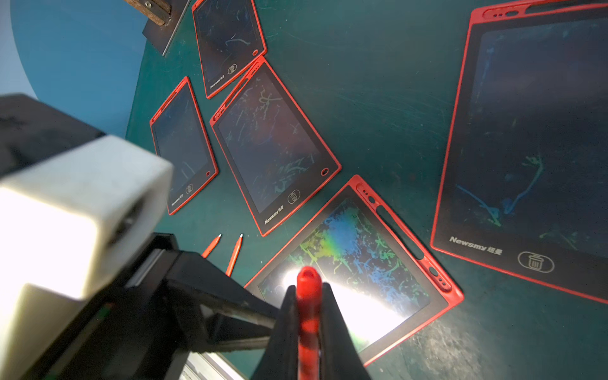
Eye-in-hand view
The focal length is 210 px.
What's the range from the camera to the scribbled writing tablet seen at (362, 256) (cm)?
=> 23.5
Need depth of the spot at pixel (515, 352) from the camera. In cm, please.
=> 17.2
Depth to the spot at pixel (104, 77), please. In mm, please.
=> 513
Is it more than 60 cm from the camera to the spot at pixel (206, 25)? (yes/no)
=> no
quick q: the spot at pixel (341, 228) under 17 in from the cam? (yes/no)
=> yes
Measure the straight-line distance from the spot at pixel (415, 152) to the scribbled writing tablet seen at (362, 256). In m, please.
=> 0.118
